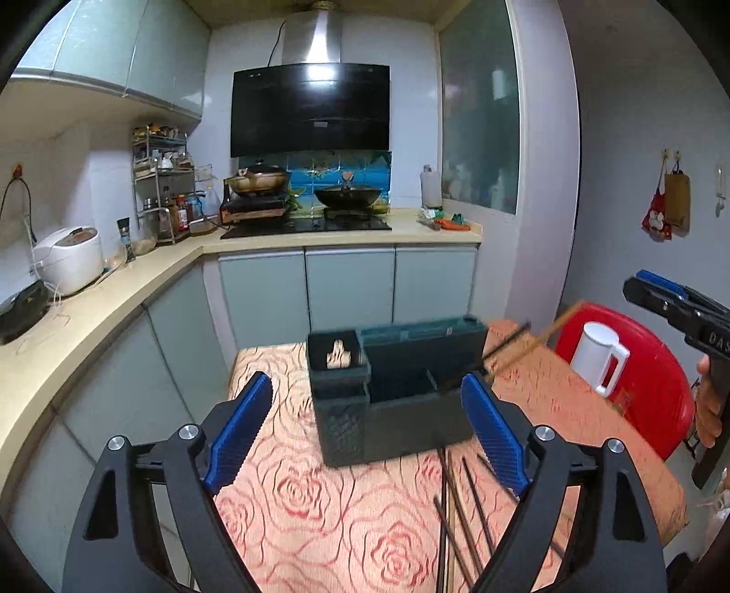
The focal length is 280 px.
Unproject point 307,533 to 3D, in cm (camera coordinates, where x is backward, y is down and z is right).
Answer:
(-22.6, 25.1, -6.2)

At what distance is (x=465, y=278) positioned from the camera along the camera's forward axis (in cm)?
122.2

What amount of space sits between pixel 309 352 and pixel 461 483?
247 millimetres

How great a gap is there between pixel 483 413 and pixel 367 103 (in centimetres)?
155.5

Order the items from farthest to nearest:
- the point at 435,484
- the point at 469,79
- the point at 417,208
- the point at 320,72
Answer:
the point at 417,208 > the point at 320,72 > the point at 469,79 > the point at 435,484

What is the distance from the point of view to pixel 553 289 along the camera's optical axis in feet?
3.246

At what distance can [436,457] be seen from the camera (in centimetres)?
32.4

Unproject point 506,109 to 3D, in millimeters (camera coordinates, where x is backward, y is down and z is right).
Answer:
(-787, -743, 545)

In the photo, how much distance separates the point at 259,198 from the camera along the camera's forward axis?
1120 millimetres

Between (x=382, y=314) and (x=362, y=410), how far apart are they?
976 mm

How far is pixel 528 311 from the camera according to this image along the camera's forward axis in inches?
40.01

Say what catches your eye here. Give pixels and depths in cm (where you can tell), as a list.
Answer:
- dark green utensil holder (397, 388): 31.9 cm
- rice cooker (69, 260)
- white jug (598, 356): 59.5 cm
- red chair (639, 374)
- rose-patterned table (320, 516): 24.7 cm

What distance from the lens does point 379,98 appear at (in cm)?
119.9

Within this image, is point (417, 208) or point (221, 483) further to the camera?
point (417, 208)

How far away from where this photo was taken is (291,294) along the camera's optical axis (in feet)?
3.746

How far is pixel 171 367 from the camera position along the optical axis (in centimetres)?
72.8

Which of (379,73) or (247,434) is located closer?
(247,434)

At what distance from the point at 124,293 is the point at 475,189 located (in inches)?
55.23
